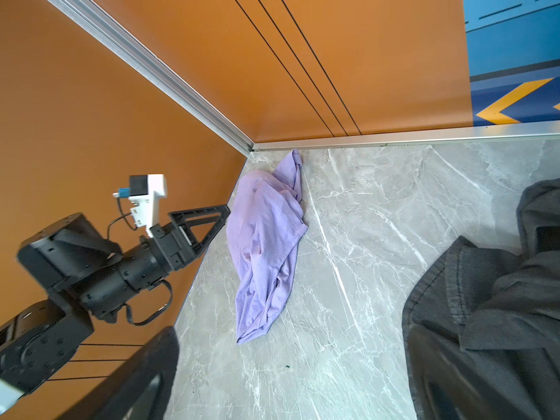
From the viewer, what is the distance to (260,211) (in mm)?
510

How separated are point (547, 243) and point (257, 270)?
402 mm

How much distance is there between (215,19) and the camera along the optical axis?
0.403m

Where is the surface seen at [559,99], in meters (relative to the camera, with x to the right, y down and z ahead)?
(0.362, -0.134, 0.281)

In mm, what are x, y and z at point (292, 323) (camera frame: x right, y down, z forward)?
(24, 192, 431)

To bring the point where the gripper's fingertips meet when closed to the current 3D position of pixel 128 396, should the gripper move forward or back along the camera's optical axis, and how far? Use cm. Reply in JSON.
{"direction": "back", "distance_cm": 2.4}

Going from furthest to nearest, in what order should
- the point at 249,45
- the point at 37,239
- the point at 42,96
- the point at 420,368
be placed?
the point at 42,96, the point at 249,45, the point at 37,239, the point at 420,368

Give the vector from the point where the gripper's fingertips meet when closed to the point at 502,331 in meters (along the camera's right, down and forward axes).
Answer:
(0.186, 0.049, 0.097)

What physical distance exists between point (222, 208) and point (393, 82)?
1.065 ft

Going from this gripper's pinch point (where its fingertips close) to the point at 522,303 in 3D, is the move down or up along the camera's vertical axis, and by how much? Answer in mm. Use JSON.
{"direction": "down", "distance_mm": 27}

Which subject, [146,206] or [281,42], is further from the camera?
[281,42]

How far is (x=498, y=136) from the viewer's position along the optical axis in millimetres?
328

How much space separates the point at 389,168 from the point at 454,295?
226mm

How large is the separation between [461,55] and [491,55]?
0.032m

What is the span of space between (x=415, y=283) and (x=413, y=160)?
7.63 inches

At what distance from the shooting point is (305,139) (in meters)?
0.635

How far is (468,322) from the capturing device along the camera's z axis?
0.708ft

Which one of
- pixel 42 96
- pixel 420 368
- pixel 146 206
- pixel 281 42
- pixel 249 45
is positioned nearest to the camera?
pixel 420 368

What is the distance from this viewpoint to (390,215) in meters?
0.384

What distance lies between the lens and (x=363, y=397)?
0.318m

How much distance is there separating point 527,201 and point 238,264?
1.627ft

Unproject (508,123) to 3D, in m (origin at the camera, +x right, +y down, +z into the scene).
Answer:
(0.353, -0.125, 0.340)

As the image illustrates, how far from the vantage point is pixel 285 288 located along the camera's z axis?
1.508ft

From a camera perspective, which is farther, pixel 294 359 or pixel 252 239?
pixel 252 239

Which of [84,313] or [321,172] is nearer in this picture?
[84,313]

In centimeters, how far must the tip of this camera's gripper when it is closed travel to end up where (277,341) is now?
38.7

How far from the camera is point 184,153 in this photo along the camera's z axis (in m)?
0.685
